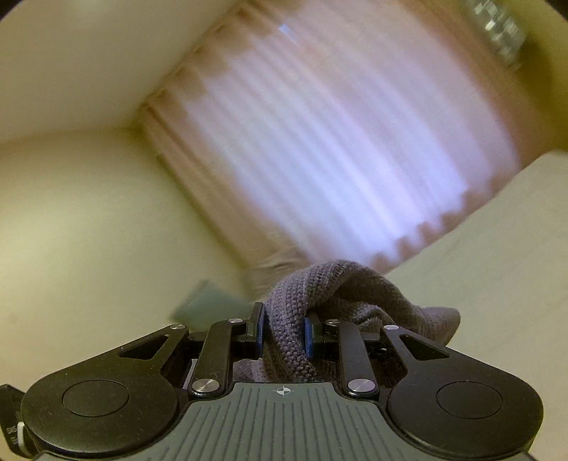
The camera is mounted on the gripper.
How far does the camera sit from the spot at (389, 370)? About 6.8 cm from the camera.
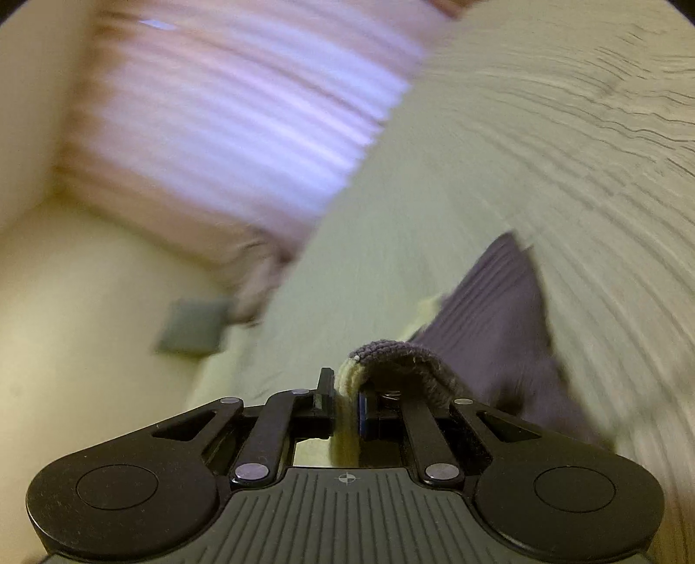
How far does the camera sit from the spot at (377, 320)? About 56.9 cm from the camera.
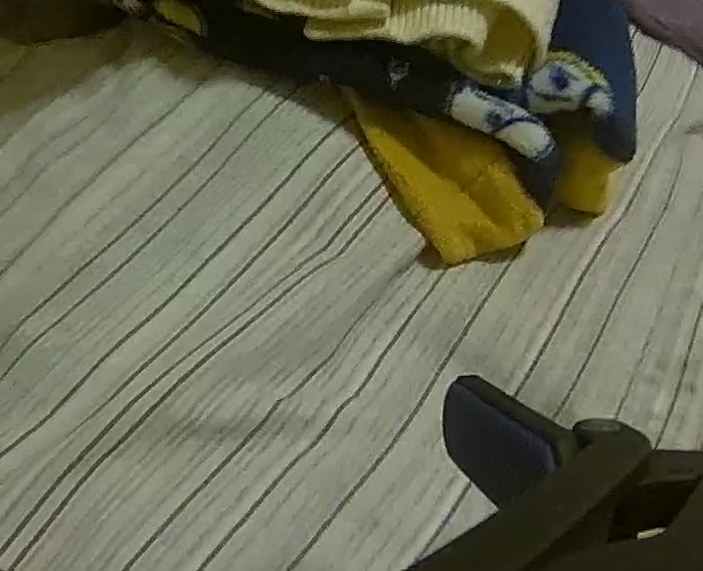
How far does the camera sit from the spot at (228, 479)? About 24.6 cm from the camera.
